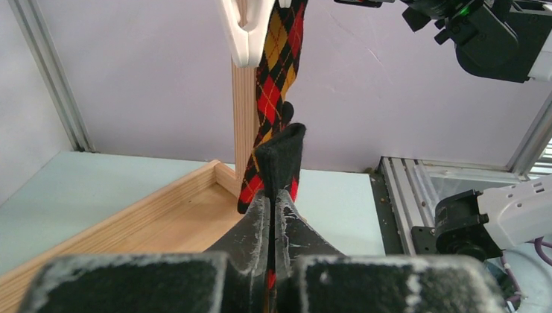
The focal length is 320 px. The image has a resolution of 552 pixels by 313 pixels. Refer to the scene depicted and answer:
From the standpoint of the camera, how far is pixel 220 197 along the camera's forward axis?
2.046ft

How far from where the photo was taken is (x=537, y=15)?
25.7 cm

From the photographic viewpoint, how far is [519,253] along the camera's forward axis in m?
0.540

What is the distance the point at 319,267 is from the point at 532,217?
44.2 cm

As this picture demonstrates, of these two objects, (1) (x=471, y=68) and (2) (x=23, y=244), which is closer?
(1) (x=471, y=68)

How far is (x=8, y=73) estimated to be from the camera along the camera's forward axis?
1.944 ft

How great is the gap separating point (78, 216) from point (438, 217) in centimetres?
60.4

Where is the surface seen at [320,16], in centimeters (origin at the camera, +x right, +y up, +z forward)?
(8.1, 25.5, 58.0)

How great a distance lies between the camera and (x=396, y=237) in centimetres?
57.1

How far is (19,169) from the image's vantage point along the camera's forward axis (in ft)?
2.066

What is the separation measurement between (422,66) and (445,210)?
30.9 centimetres

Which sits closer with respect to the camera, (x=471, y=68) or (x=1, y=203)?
(x=471, y=68)

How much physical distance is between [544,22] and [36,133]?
831 mm

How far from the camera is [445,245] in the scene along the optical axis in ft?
1.378

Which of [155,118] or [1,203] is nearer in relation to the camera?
[1,203]

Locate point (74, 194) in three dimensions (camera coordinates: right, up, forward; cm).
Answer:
(-39.5, -7.4, 62.5)

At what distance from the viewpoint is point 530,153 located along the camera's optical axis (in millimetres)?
681

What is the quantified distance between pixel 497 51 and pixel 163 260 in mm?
324

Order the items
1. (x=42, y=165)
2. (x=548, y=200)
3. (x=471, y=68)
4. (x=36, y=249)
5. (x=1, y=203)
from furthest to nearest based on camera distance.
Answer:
(x=42, y=165) → (x=1, y=203) → (x=36, y=249) → (x=548, y=200) → (x=471, y=68)

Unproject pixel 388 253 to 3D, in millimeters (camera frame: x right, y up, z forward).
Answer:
(191, -165, 540)

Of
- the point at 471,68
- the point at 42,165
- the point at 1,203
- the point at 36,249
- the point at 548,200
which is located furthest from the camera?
the point at 42,165

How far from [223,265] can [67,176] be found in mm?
761

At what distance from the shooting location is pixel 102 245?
507 mm
